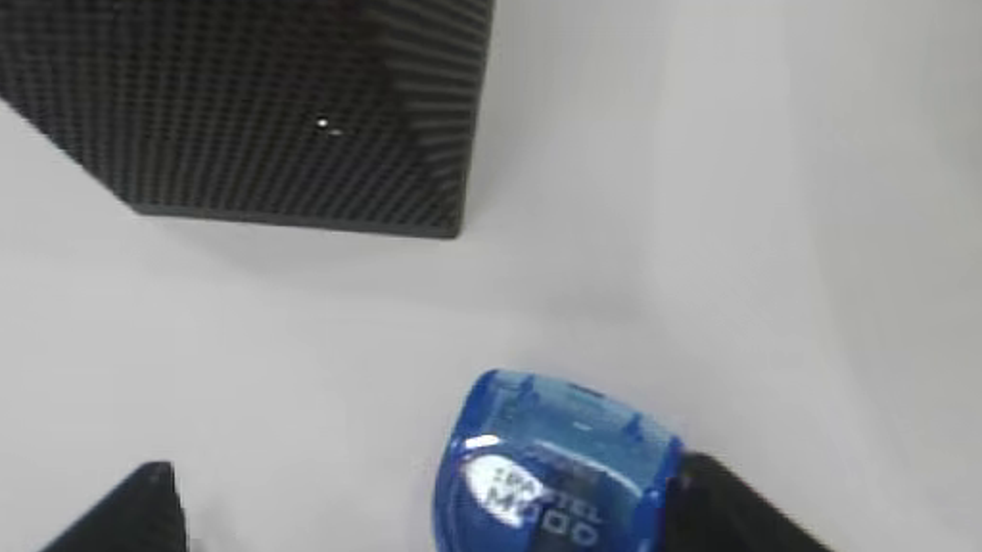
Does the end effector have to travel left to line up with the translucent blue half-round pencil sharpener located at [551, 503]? No.
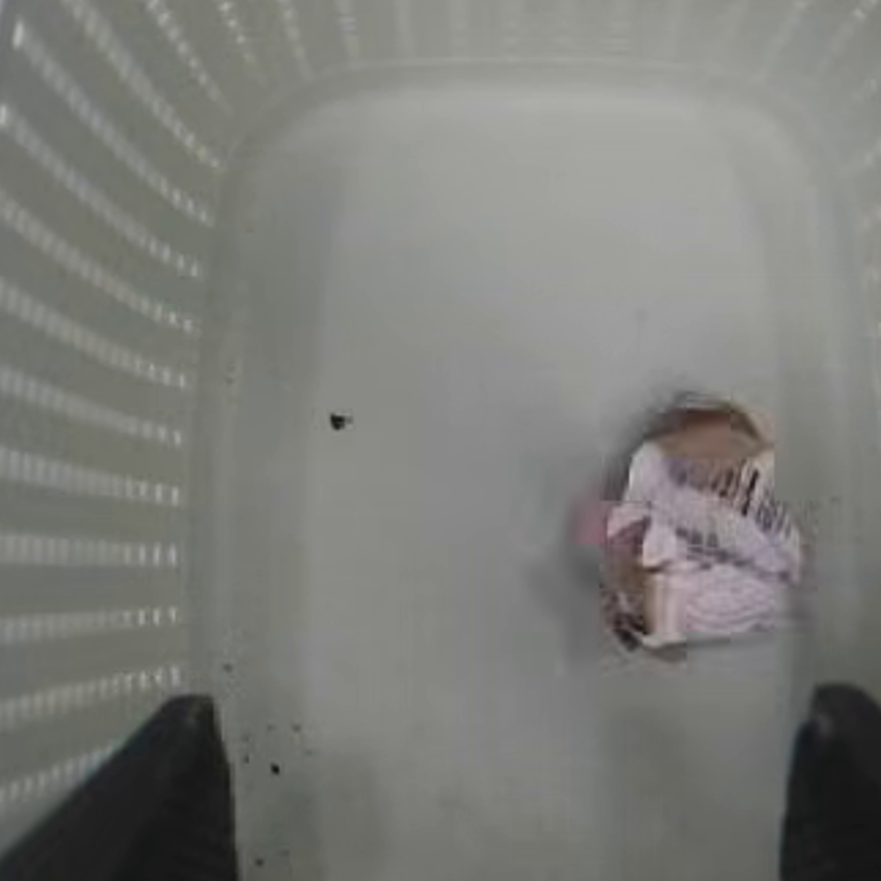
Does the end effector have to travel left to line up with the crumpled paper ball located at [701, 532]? No.
